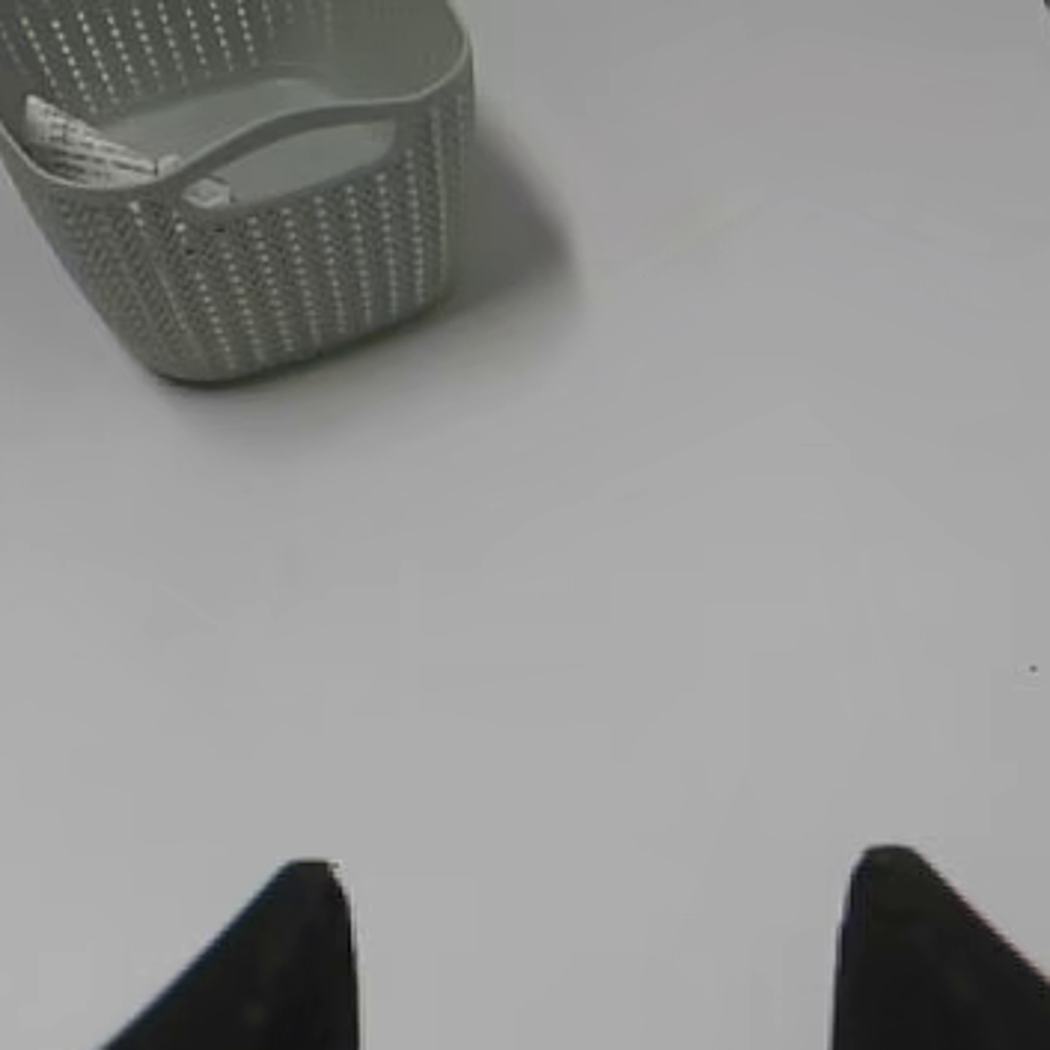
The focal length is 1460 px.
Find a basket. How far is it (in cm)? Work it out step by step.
Pixel: (298, 242)
Endpoints: (19, 193), (462, 193)
Apparent size = 462 - 19 = 443 px
Physical size ≈ 13.6 cm
Distance from the camera = focal length * physical size / apparent size = 1460 * 13.6 / 443 = 44.8 cm
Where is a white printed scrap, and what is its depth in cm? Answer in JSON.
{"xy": [102, 150], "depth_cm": 52.0}
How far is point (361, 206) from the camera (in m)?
0.451
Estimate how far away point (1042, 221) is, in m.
0.523
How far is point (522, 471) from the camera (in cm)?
46.5
